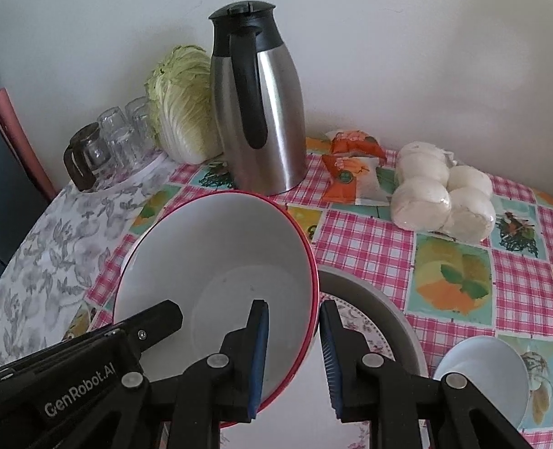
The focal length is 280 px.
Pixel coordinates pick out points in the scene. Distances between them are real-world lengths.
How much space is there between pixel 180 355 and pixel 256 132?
0.230 m

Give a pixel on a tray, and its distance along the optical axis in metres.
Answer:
(143, 171), 0.495 metres

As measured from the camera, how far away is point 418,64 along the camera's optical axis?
1.158 ft

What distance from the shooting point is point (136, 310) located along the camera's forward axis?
0.134m

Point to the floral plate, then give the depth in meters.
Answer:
(292,447), 0.172 meters

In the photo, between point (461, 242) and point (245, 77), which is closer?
point (245, 77)

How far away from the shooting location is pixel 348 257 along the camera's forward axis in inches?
12.94

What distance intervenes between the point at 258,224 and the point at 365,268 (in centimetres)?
21.7

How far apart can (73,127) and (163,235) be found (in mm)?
1005

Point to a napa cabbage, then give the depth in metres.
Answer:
(183,106), 0.374 metres

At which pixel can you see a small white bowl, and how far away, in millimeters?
(487, 370), 183 millimeters

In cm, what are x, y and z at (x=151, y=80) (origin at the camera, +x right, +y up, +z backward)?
(-18.7, 21.4, -34.4)

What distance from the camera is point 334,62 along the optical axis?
0.408m

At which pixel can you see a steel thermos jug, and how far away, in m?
(260, 106), 0.269 m

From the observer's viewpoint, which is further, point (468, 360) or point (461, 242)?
point (461, 242)

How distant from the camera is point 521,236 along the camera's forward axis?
30.2 centimetres

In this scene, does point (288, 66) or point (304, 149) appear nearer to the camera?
point (288, 66)

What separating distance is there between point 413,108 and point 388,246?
26.5 centimetres

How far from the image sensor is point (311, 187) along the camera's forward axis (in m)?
0.420

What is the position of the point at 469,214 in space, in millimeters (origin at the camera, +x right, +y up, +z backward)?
(230, 14, -276)

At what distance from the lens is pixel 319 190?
0.414 metres

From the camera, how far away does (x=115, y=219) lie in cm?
43.4
